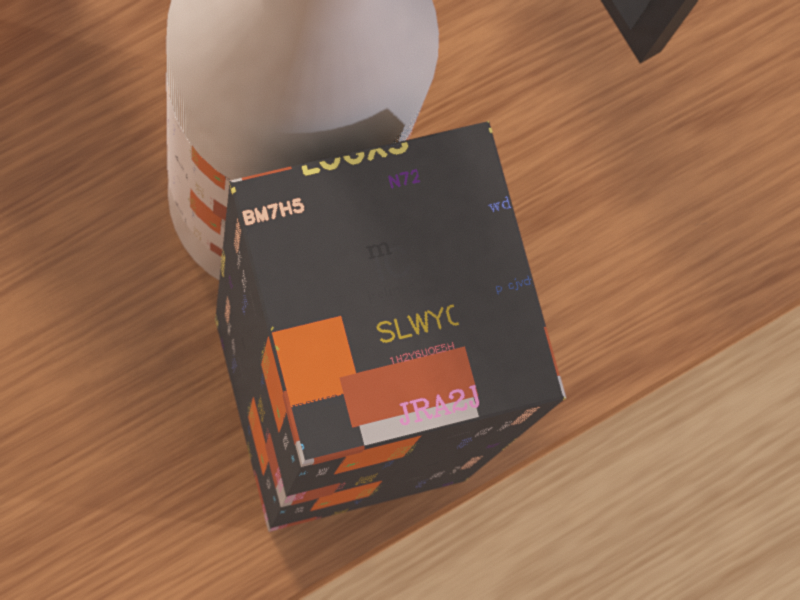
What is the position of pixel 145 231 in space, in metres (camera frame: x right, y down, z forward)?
(-0.091, -0.025, 0.787)

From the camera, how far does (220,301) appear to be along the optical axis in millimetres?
731

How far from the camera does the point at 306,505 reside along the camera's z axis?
27.64 inches

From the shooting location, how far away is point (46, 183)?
787mm

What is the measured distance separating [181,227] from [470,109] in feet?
0.391

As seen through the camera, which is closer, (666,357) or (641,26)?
(641,26)

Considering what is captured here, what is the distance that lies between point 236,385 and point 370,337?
18.3cm

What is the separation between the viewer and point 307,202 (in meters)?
0.582

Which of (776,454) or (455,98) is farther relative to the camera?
(776,454)

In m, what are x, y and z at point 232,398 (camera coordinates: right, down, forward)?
(-0.059, 0.035, 0.779)

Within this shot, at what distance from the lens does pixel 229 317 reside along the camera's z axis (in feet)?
2.319

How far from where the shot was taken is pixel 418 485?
0.742m

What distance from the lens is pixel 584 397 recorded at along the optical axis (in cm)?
79.2

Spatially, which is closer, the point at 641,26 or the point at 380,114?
the point at 380,114

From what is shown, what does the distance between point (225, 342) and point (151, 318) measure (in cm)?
3.9

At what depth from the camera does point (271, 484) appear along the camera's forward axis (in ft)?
2.296

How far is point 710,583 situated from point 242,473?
935 mm
